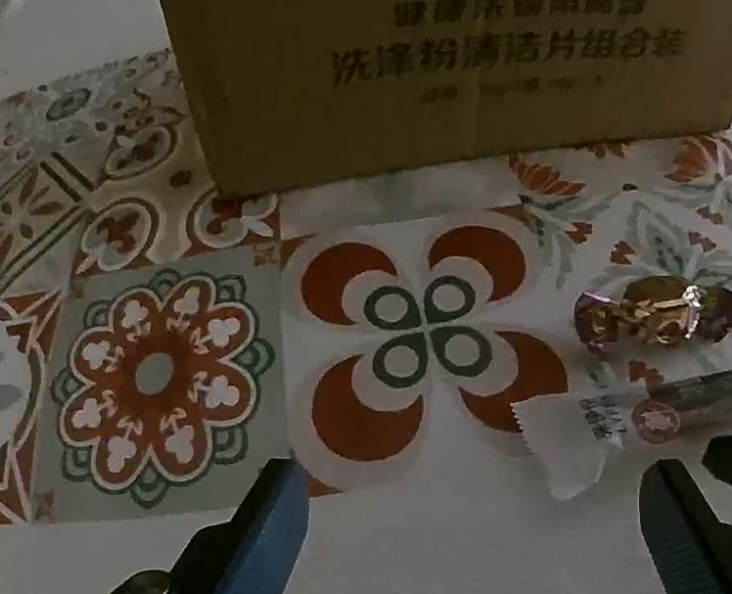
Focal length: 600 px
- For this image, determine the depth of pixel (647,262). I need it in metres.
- 0.194 m
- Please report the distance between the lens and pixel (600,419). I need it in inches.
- 6.1 in
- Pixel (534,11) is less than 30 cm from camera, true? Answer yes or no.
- yes
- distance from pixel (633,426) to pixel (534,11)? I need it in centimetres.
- 13.6 cm
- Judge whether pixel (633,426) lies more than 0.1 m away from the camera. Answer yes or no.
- yes
